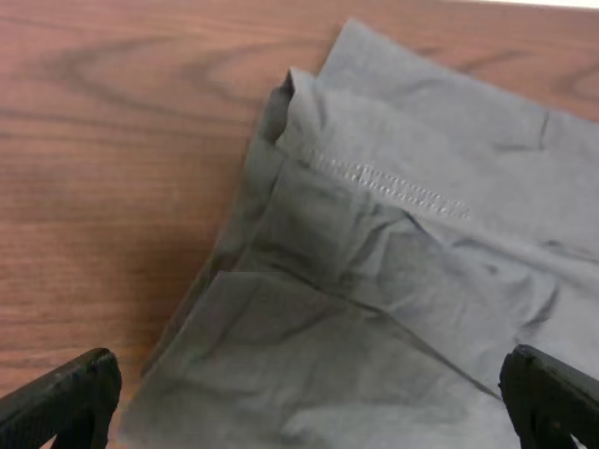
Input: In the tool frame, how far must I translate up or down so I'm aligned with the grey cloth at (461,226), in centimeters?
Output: down 5 cm
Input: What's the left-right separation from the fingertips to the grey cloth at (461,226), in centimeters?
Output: right 10 cm
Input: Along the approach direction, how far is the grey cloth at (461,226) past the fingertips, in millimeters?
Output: about 177 mm
